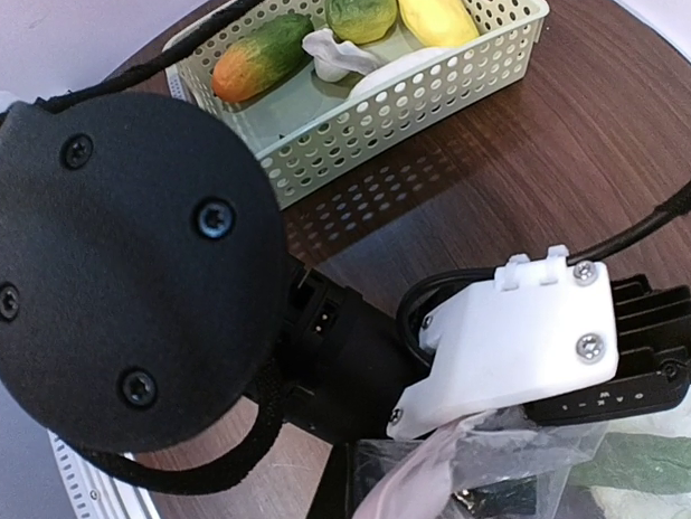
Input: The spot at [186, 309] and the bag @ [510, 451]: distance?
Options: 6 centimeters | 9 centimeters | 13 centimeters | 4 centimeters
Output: 9 centimeters
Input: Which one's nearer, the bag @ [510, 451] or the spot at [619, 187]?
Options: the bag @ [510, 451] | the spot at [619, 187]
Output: the bag @ [510, 451]
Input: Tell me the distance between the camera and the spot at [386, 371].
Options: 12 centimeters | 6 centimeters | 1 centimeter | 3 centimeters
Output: 12 centimeters
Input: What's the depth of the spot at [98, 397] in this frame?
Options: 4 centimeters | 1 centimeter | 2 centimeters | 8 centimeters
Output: 4 centimeters
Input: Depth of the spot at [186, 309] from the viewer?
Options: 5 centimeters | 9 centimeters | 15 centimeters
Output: 5 centimeters
